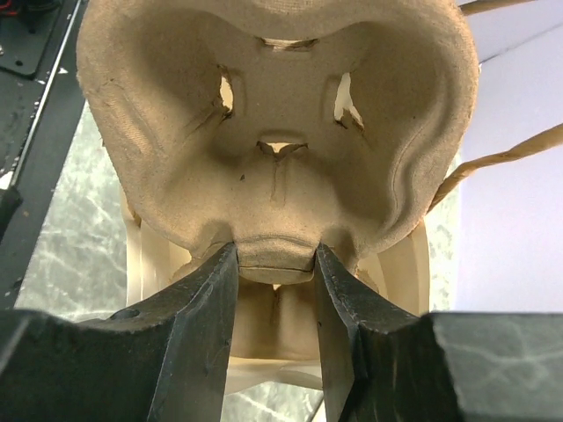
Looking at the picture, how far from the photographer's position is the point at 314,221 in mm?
145

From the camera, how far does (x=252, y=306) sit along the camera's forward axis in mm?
164

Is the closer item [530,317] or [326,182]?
[530,317]

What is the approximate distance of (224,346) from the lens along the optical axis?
0.113 meters

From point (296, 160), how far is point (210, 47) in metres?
0.058

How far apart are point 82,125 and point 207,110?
1.108 ft

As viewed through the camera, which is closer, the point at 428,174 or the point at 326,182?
the point at 428,174

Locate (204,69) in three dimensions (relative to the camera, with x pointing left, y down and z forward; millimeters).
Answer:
(30, -50, 123)

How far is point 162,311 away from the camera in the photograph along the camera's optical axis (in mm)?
77

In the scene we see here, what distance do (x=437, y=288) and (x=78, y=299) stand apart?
2.023 feet

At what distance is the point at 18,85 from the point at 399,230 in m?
0.432

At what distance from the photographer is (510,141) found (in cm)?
68.7

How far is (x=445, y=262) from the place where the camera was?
27.85 inches

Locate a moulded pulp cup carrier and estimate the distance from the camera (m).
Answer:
(281, 132), 0.147 m

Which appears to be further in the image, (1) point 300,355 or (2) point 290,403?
(2) point 290,403

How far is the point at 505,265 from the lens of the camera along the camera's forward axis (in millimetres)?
641

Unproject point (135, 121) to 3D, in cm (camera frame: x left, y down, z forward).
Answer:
(4.7, -2.7, 10.5)

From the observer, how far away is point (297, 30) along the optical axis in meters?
0.086
